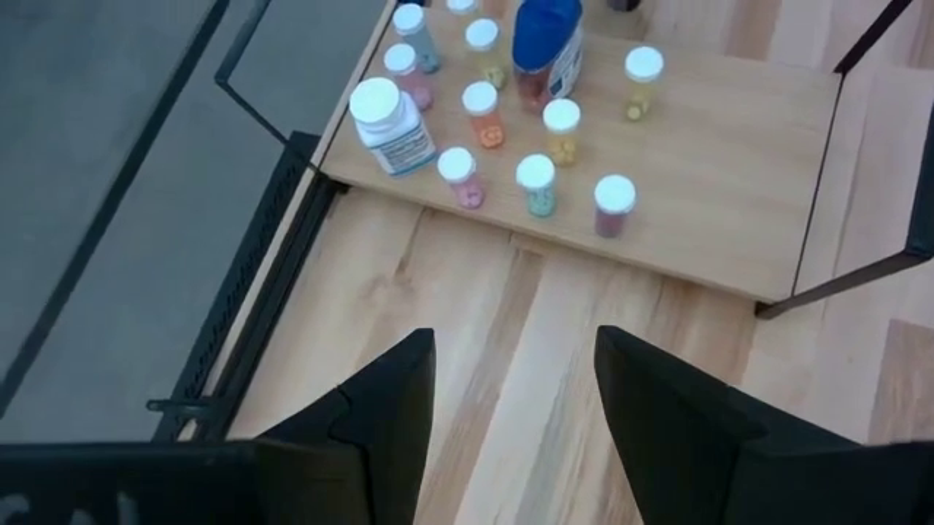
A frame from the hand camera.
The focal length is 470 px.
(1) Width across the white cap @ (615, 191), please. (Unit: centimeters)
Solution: 2.7
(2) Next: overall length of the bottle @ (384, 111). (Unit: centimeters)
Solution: 8.5
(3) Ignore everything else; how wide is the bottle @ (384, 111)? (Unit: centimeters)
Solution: 5.0
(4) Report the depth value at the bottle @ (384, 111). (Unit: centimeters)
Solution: 34.5
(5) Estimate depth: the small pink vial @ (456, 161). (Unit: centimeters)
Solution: 34.7
